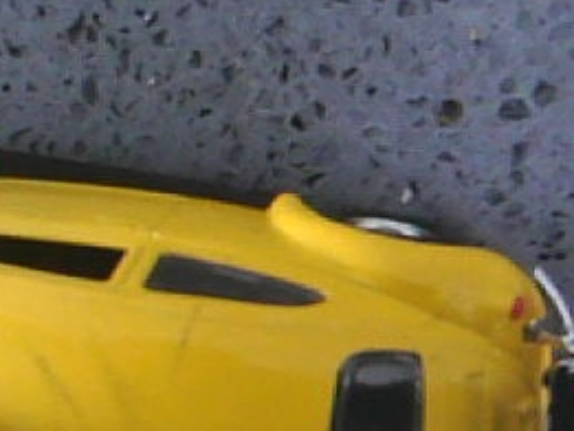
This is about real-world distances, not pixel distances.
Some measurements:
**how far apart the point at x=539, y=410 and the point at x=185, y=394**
0.039 meters

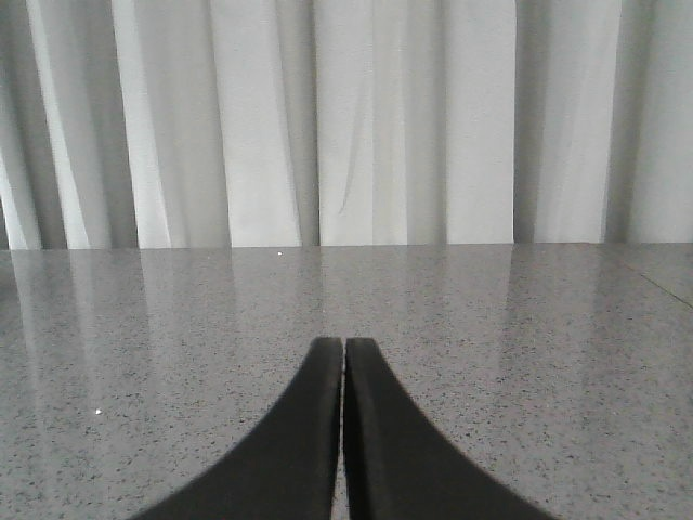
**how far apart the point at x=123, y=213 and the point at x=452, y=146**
0.481 meters

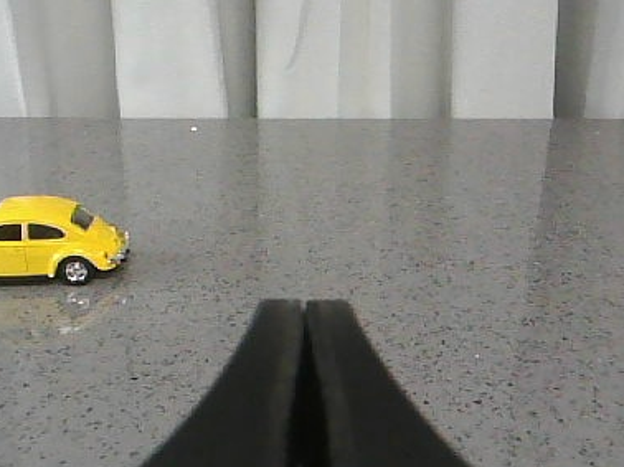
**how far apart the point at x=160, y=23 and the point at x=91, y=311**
0.388 meters

